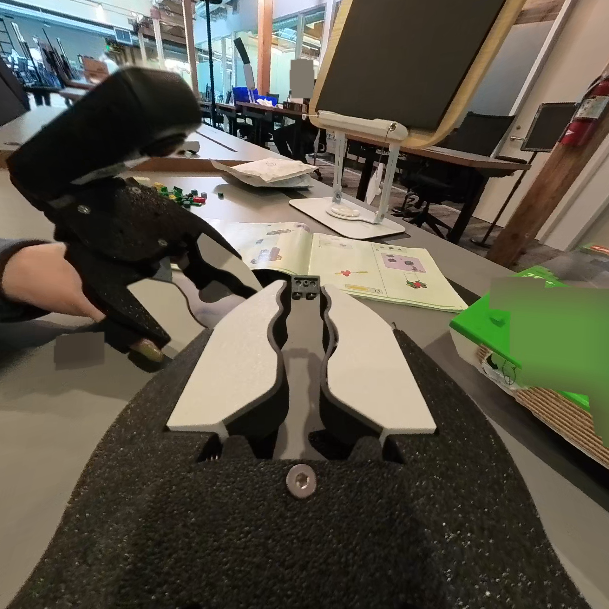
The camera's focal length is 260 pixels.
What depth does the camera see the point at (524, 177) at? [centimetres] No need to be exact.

297

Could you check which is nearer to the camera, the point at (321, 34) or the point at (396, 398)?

point at (396, 398)

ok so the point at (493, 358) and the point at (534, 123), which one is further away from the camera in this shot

point at (534, 123)

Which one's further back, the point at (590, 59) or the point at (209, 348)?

point at (590, 59)

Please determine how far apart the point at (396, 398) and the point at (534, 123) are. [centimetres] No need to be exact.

311

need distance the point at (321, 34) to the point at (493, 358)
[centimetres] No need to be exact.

671

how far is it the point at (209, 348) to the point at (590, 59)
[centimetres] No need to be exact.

417

